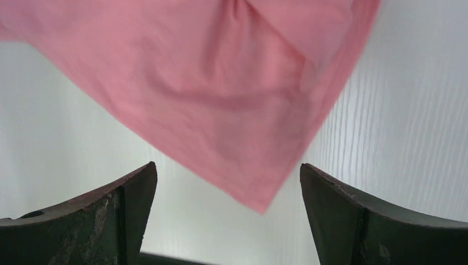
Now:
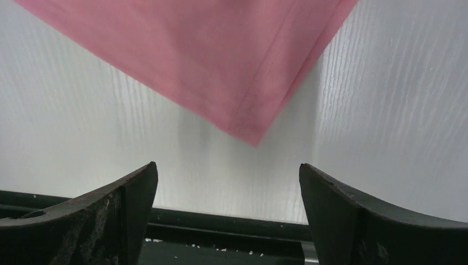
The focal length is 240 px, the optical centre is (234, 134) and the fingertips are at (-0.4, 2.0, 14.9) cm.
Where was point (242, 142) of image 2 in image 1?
[248, 210]
